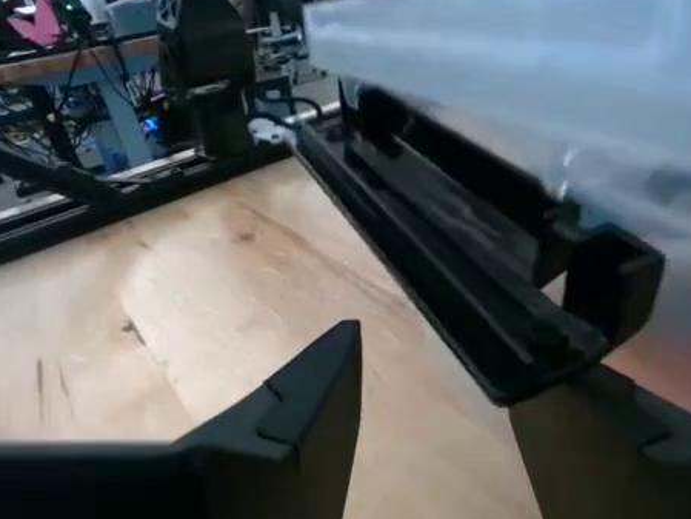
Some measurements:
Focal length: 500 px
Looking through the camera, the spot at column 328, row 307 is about 304 mm away.
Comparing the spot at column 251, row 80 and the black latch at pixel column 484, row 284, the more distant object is the spot at column 251, row 80.
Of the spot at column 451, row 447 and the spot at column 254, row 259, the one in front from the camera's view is the spot at column 451, row 447.
